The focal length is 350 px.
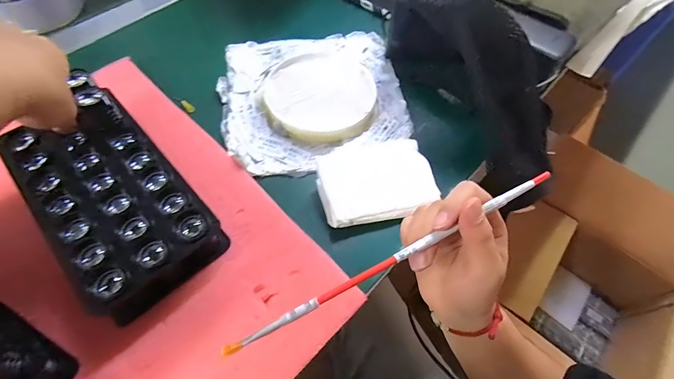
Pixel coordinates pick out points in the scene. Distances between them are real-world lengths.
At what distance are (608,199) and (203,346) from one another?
36.26 inches

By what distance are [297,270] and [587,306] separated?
3.260ft

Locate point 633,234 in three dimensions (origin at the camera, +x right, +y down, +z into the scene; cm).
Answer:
(67.7, 10.4, 80.0)

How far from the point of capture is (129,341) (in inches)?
9.93

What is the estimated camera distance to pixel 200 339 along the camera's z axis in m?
0.25

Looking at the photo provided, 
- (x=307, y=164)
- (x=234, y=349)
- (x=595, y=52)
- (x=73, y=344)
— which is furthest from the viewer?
(x=595, y=52)

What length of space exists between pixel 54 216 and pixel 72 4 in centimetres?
34.6

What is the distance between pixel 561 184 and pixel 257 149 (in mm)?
810

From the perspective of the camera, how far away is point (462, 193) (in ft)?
0.79

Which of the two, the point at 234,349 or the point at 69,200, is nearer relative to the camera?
the point at 234,349

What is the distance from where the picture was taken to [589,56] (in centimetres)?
43.9

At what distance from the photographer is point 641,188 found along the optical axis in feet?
2.53

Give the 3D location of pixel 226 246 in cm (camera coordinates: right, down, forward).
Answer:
(-9.2, 4.7, 29.2)

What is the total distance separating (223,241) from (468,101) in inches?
11.44

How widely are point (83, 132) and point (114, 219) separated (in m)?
0.10

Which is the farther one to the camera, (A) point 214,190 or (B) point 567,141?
(B) point 567,141

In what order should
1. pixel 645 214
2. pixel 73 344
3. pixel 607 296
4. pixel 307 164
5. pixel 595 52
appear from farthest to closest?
pixel 607 296 → pixel 645 214 → pixel 595 52 → pixel 307 164 → pixel 73 344

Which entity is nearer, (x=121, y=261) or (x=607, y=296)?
(x=121, y=261)

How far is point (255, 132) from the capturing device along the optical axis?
0.36 meters

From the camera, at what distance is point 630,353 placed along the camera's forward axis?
847 mm

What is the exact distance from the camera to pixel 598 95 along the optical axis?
41.31 inches

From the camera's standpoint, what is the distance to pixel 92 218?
0.870ft

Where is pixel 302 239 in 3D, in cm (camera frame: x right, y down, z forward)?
(-3.0, 4.3, 30.2)
